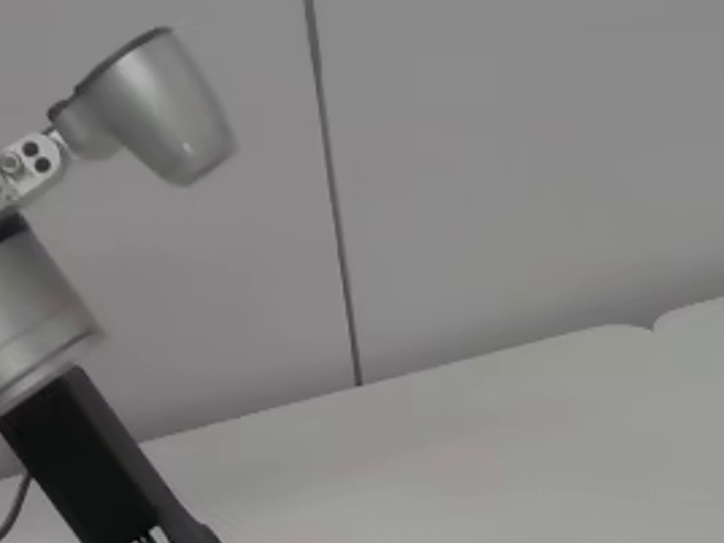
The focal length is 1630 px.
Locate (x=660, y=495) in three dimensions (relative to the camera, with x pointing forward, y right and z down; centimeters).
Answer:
(75.8, 13.9, 10.4)

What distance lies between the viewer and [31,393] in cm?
49.7

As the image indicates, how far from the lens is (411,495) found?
79.0 cm

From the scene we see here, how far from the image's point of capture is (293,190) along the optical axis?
866mm

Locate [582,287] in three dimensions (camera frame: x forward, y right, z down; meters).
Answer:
(0.945, 0.128, 0.009)

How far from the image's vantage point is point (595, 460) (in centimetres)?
79.8

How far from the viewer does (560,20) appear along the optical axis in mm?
878

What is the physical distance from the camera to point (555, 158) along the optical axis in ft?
2.98

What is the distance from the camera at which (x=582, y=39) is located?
0.89m

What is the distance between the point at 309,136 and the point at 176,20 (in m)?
0.09

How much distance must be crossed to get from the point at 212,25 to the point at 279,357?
0.623ft

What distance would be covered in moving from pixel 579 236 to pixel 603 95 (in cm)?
8.3

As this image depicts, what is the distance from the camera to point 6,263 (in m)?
0.50

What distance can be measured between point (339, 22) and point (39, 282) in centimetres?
37.4

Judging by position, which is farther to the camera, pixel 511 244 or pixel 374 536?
pixel 511 244

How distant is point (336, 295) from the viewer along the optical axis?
0.90 m

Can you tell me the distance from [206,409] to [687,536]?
0.959 feet

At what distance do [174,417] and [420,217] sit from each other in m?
0.17

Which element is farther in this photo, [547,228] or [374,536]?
[547,228]

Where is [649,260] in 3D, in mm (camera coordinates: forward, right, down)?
(952, 169, -6)
